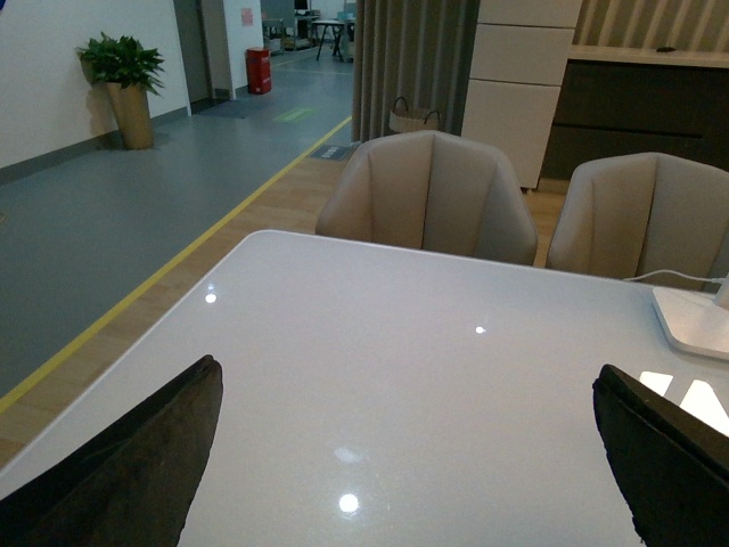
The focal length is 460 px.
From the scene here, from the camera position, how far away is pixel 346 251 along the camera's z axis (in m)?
0.876

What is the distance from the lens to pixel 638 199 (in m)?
0.856

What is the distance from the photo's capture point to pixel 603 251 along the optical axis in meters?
0.867

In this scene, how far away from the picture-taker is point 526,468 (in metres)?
0.461

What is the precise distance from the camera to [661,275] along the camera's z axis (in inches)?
33.94

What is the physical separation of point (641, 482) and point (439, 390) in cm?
48.4

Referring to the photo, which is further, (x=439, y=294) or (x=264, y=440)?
(x=439, y=294)

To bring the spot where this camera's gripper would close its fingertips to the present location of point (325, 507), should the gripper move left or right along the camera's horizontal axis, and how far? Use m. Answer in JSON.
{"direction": "left", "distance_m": 0.045}

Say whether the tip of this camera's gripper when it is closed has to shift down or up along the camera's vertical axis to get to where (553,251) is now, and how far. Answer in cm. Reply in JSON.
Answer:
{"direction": "up", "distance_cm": 7.6}

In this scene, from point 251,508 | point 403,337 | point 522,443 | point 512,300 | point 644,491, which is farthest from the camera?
point 512,300

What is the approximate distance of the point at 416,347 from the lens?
0.627 metres

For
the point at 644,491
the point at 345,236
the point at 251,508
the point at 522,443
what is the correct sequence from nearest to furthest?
the point at 644,491, the point at 251,508, the point at 522,443, the point at 345,236

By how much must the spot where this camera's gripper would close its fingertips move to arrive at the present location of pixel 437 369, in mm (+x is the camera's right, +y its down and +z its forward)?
(86, 94, 485)

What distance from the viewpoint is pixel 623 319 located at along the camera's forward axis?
0.708 metres

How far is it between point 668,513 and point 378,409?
46.1 cm

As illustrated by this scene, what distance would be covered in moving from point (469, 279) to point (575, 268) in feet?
0.691

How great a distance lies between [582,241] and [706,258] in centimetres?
22.7

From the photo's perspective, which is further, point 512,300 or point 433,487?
point 512,300

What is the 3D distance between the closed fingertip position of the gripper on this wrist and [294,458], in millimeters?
402

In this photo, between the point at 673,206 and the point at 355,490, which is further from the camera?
the point at 673,206

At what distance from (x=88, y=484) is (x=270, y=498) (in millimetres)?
404

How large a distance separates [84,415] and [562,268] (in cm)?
78.4

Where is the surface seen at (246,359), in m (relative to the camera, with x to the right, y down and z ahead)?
(-0.153, 0.103, 0.591)

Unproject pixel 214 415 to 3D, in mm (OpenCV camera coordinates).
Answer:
(-32, 29, 97)

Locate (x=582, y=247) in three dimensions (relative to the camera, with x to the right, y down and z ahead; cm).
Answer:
(40.8, -6.0, 84.6)

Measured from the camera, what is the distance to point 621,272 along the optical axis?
2.889ft

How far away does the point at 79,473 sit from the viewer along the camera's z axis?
0.065 meters
